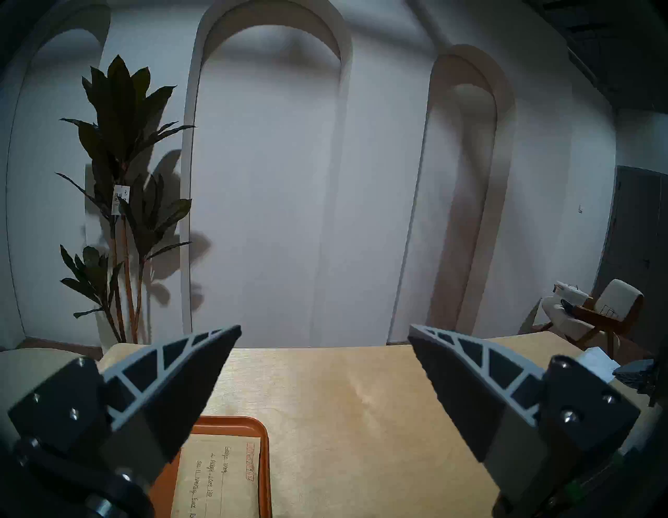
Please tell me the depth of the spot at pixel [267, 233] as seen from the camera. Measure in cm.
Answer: 151.3 cm
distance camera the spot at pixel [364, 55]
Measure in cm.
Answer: 124.6 cm
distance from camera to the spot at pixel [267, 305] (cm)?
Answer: 162.5 cm
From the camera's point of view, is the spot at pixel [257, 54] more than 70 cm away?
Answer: Yes
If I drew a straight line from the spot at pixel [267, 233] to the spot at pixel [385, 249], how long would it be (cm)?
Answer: 73.0 cm
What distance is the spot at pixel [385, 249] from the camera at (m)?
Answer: 1.566 m
